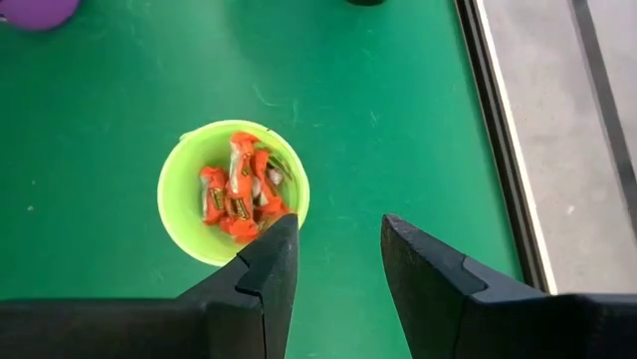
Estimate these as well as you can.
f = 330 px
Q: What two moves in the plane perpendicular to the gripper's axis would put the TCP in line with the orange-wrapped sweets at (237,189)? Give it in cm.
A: The alignment correction needed for the orange-wrapped sweets at (237,189) in the tool frame is 10.0cm left and 8.4cm down.
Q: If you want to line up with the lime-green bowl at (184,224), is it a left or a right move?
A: The side of the gripper that the lime-green bowl at (184,224) is on is the left.
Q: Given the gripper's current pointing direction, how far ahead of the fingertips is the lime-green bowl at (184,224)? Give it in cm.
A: For the fingertips to be even with the lime-green bowl at (184,224), the arm must advance 20.9cm.
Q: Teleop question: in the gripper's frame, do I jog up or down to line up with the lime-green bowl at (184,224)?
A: To aim directly at the lime-green bowl at (184,224), the end effector must shift, in its own frame, down.
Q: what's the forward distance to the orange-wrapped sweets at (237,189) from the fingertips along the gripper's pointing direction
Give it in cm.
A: Measured along the approach axis, the fingertips are short of the orange-wrapped sweets at (237,189) by 24.0cm.
